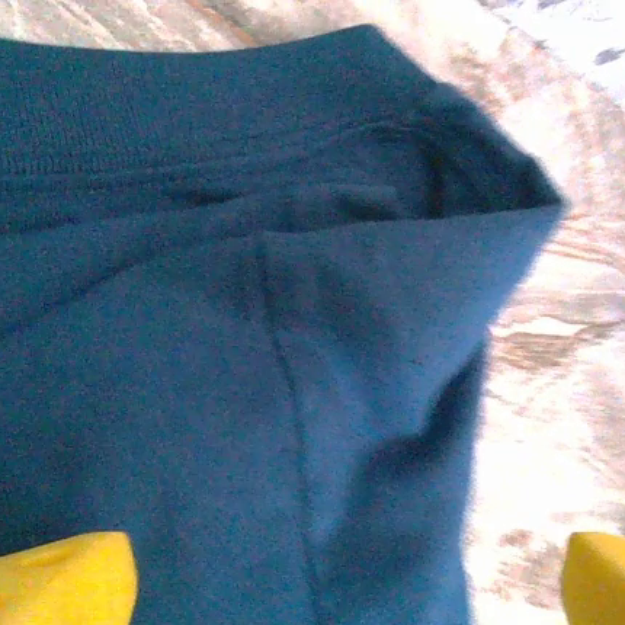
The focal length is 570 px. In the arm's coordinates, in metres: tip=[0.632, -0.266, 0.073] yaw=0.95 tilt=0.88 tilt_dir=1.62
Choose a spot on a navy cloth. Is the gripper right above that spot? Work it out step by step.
Navy cloth: pixel (183, 294)
Spot straight below the gripper: (229, 524)
Error right in the picture ≈ -0.011 m
Error up in the picture ≈ 0.048 m
Picture right, in the arm's axes = (cos(yaw), sin(yaw)) = (cos(0.95), sin(0.95)) = (0.582, 0.813)
Picture up, in the arm's axes = (-sin(yaw), cos(yaw)) = (-0.813, 0.582)
Move = error right × picture right + error up × picture up = -0.011 × (0.582, 0.813) + 0.048 × (-0.813, 0.582) = (-0.045, 0.019) m
Goal = tip + move = (0.632, -0.266) + (-0.045, 0.019) = (0.587, -0.247) m
Length of the move = √((-0.045)² + 0.019²) = 0.049 m
Lined up (within 0.02 m)? 0.049 ≥ 0.02, so no
